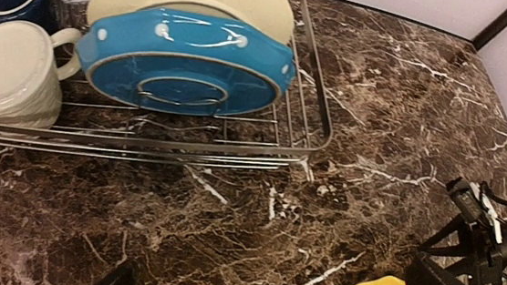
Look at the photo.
<question>Which way does the blue plate at pixel x=160, y=58 need to move relative to the camera to reach the rack at pixel x=188, y=142, farther or closer?</question>
<answer>farther</answer>
<question>To get to the blue plate at pixel x=160, y=58, does the rack at pixel x=188, y=142 need to travel up or down in the frame?</question>
<answer>up</answer>
<question>If the goal is to move the gripper toward the rack at pixel x=188, y=142, is the correct sideways direction left or right?</question>
<answer>left</answer>
